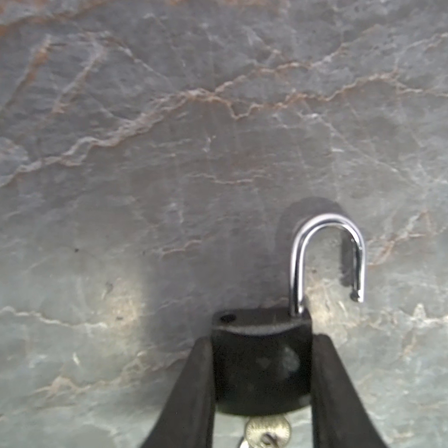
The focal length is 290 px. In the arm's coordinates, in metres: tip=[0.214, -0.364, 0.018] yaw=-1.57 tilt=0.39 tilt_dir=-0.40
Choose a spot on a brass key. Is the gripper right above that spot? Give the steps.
Brass key: pixel (267, 432)
Spot straight below the gripper: (253, 358)
Gap right in the image ~ 0.004 m
Gap up in the image ~ -0.027 m
Image right, in the arm's axes = (cos(yaw), sin(yaw)) = (cos(-1.57), sin(-1.57)) = (0.001, -1.000)
Image up, in the arm's axes = (-sin(yaw), cos(yaw)) = (1.000, 0.001)
Move = gap right * image right + gap up * image up = 0.004 * (0.001, -1.000) + (-0.027) * (1.000, 0.001) = (-0.027, -0.004) m
Goal = tip + move = (0.214, -0.364) + (-0.027, -0.004) = (0.187, -0.368) m
Distance to move = sqrt((-0.027)**2 + (-0.004)**2) = 0.027 m
Lined up (within 0.02 m)? 0.027 >= 0.02, so no
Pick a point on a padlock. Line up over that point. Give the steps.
Padlock: pixel (260, 365)
Spot straight below the gripper: (253, 358)
Gap right in the image ~ 0.000 m
Gap up in the image ~ 0.003 m
Image right, in the arm's axes = (cos(yaw), sin(yaw)) = (cos(-1.57), sin(-1.57)) = (0.001, -1.000)
Image up, in the arm's axes = (-sin(yaw), cos(yaw)) = (1.000, 0.001)
Move = gap right * image right + gap up * image up = 0.000 * (0.001, -1.000) + 0.003 * (1.000, 0.001) = (0.003, 0.000) m
Goal = tip + move = (0.214, -0.364) + (0.003, 0.000) = (0.217, -0.364) m
Distance to move = sqrt(0.003**2 + 0.000**2) = 0.003 m
Lined up to begin with (within 0.02 m)? 0.003 < 0.02, so yes
